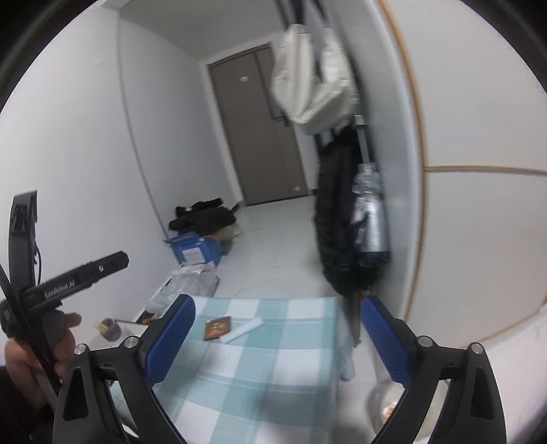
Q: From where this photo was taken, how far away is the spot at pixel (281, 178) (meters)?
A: 2.436
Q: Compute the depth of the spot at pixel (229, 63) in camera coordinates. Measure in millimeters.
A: 1803
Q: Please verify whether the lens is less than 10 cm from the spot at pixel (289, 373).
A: No
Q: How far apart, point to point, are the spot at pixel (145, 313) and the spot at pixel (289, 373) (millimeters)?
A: 1124
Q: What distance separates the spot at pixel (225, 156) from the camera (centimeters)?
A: 234.3
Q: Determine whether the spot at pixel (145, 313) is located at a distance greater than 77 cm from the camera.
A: Yes
